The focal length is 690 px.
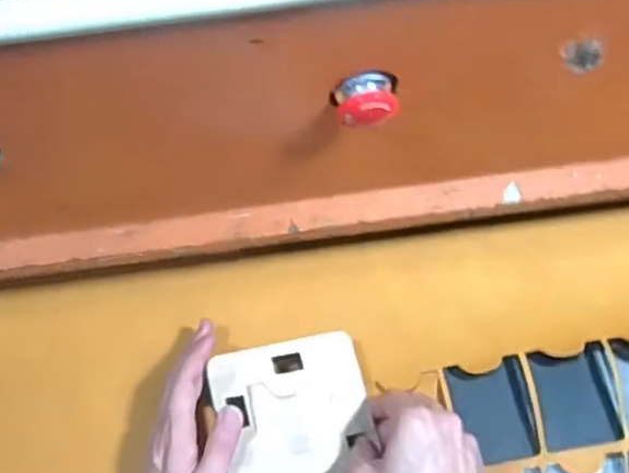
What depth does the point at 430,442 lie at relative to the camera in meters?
0.500

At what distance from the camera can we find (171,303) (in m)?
0.654

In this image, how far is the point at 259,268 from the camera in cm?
66.4

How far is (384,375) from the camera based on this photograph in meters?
0.624

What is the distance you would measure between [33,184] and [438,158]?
30.1 centimetres

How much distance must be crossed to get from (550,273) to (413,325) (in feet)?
0.428

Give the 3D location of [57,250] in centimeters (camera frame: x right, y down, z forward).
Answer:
(-21.6, 1.2, 55.6)

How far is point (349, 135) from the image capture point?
1.665 feet

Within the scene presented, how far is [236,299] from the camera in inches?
25.87

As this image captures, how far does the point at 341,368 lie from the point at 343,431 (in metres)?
0.052

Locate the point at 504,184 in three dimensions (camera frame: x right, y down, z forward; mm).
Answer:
(154, -43, 592)

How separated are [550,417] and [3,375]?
501 millimetres

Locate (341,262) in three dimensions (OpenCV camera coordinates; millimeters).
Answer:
(22, 25, 669)

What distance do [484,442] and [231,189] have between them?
0.307 meters

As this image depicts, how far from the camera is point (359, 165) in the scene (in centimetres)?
53.3

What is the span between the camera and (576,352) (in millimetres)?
633

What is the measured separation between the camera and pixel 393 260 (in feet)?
2.196
